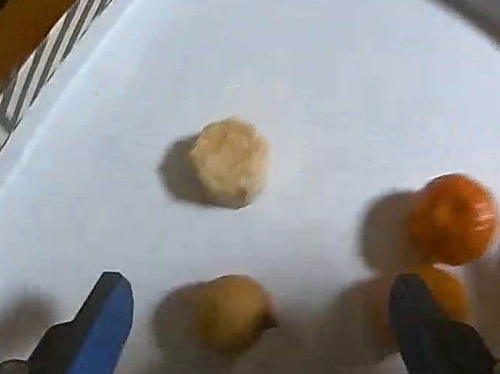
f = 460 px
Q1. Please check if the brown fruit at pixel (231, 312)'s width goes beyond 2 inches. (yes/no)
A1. no

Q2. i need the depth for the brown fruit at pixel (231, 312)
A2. Close to 13.8 centimetres.

